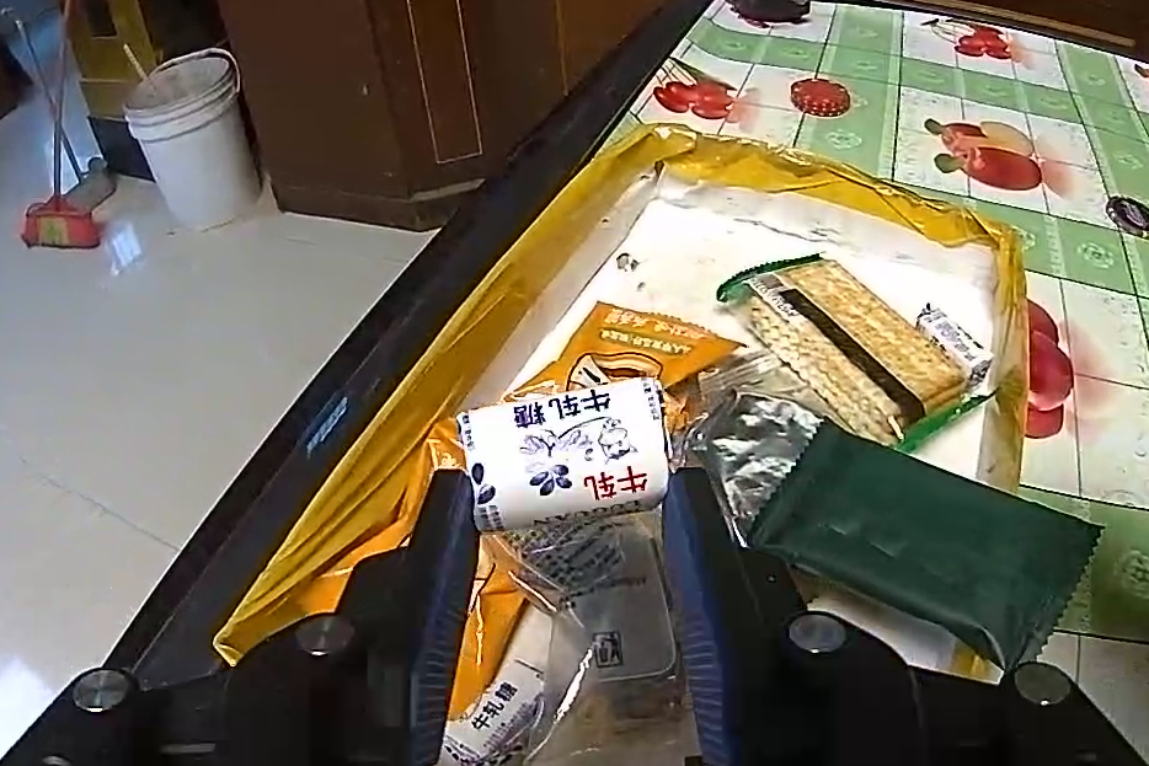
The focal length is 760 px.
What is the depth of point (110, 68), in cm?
182.6
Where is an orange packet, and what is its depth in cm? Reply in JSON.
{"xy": [632, 351], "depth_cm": 28.2}
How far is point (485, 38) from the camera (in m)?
1.494
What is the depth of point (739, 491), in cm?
22.5
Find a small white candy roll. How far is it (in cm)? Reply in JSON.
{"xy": [566, 451], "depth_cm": 11.9}
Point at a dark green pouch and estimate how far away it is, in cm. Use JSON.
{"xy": [923, 548], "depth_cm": 18.3}
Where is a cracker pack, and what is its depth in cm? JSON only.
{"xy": [851, 339], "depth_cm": 27.1}
